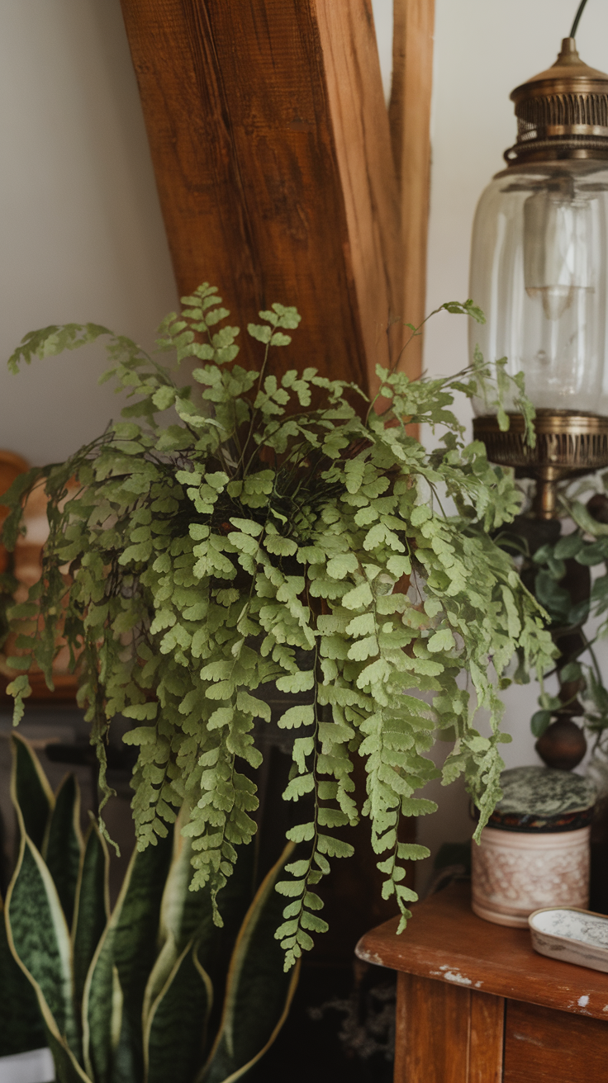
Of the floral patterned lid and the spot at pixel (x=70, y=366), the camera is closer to the floral patterned lid.
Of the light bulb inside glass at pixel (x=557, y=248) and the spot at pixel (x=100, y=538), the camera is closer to the spot at pixel (x=100, y=538).
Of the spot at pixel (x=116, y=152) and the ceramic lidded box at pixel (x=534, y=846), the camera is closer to the ceramic lidded box at pixel (x=534, y=846).
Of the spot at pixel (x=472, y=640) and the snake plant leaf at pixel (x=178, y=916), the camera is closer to the spot at pixel (x=472, y=640).
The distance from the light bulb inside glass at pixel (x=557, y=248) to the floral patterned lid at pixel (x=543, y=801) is 472 millimeters.
